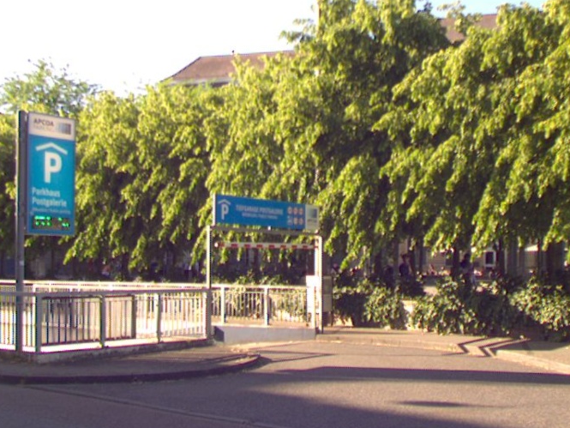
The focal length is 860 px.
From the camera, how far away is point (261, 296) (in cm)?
2438

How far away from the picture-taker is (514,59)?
56.4 feet

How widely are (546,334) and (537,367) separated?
3480 mm

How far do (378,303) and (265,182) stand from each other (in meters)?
5.09

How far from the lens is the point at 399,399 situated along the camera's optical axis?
10569mm

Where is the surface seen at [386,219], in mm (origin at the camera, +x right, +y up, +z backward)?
(2210, -112, -19012)

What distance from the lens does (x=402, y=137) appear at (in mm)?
19118

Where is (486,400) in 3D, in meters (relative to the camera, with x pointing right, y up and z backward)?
(2.42, -2.18, -10.35)

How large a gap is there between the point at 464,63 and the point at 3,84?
4158 centimetres

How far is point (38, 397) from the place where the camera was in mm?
10705

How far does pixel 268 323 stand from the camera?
66.5 feet

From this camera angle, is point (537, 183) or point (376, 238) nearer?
point (537, 183)

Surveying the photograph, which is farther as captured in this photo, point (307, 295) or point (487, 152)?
point (307, 295)

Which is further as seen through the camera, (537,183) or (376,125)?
(376,125)

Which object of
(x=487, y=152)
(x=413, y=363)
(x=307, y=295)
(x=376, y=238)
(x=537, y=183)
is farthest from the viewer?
(x=307, y=295)

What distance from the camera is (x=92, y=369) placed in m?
12.5

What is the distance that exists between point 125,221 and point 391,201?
11.9 m

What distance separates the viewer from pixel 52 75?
57.4 m

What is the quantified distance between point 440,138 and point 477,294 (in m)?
3.30

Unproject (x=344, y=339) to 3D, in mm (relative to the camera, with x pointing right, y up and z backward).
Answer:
(1290, -2686, -18853)

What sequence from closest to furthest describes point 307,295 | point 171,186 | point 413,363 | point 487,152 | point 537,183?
point 413,363 < point 537,183 < point 487,152 < point 307,295 < point 171,186

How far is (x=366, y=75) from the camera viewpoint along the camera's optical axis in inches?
801

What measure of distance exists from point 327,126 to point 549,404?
34.7ft
